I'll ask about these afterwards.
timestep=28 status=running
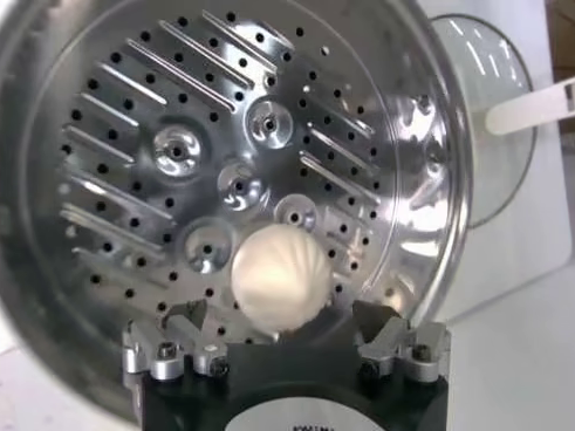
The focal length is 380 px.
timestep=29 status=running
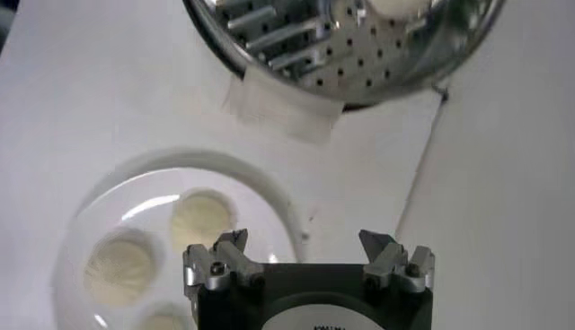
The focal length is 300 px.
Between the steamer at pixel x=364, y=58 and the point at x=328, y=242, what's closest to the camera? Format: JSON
{"estimate": "steamer at pixel x=364, y=58"}
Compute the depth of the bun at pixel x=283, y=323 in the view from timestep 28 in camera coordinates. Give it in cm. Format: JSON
{"estimate_cm": 25.9}
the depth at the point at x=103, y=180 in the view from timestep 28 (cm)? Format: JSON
{"estimate_cm": 24.7}
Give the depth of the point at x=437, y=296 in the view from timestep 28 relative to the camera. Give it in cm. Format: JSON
{"estimate_cm": 26.5}
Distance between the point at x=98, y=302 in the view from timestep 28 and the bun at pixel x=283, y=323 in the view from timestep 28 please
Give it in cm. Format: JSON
{"estimate_cm": 12.6}
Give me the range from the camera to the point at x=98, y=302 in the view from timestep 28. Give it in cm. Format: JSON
{"estimate_cm": 25.2}
